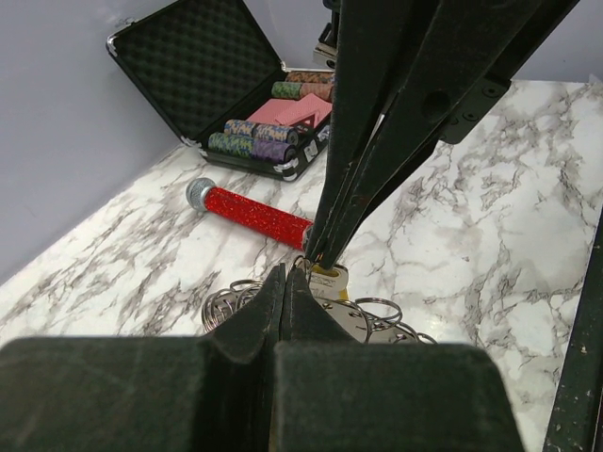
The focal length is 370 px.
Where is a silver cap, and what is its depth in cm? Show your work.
Location: (200, 187)
Opposite edges: (193, 207), (204, 178)
Apparent size = sqrt((204 - 193)**2 + (207 - 178)**2) = 31 px
Physical size ~ 4.7 cm
Distance = focal length * physical size / apparent size = 370 * 4.7 / 31 = 56.1 cm
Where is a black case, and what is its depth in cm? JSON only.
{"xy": [200, 58], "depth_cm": 68.0}
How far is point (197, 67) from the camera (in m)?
0.677
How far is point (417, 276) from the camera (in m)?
0.410
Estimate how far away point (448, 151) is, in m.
0.546
